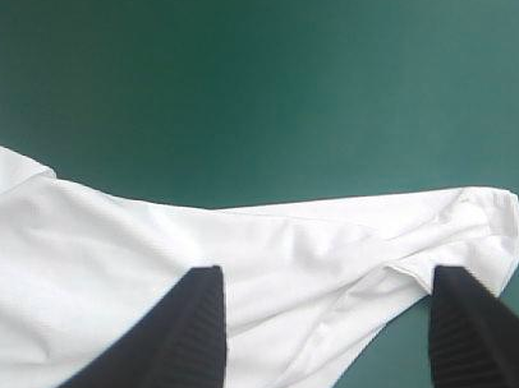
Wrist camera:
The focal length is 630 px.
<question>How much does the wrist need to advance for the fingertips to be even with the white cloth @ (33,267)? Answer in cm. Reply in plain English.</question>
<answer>Around 28.9 cm to go.</answer>
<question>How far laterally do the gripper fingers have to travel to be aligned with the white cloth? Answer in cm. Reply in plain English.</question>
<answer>20.3 cm left, approximately.</answer>
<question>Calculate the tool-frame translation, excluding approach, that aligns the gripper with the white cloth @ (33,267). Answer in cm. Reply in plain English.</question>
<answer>It's 20.3 cm left and 16.9 cm down in the gripper's frame.</answer>
